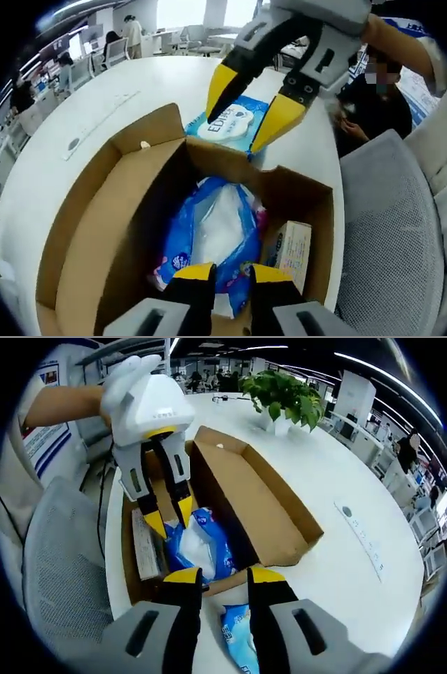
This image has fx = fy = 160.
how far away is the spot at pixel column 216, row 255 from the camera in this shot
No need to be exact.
12 centimeters
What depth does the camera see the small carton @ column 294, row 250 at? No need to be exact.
12 centimeters
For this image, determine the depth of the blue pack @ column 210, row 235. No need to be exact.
13 centimeters
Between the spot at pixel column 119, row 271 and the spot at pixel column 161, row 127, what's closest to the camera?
The spot at pixel column 119, row 271
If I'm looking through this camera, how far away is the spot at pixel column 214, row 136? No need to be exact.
23 centimeters
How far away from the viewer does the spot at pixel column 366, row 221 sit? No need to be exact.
19 centimeters
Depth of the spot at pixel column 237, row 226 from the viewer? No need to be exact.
14 centimeters
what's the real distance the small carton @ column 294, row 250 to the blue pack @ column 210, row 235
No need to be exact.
8 centimeters
